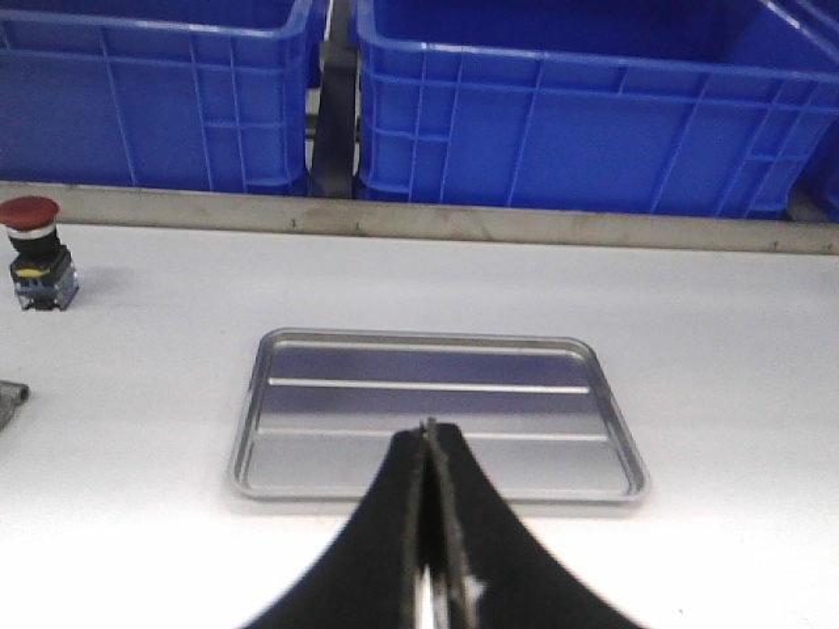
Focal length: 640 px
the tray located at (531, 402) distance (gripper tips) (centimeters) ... 31.9
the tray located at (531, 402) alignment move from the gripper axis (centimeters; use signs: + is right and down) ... (7.1, 14.2)
